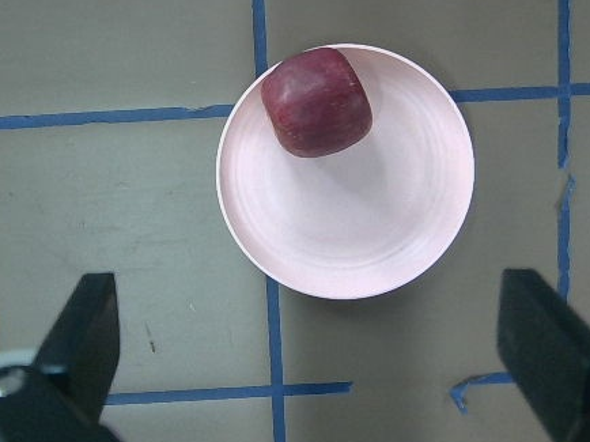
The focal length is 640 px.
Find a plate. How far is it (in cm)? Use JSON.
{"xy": [359, 218], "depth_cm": 51.3}
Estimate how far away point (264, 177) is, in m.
0.51
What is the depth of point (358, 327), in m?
0.53
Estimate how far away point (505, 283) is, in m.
0.14
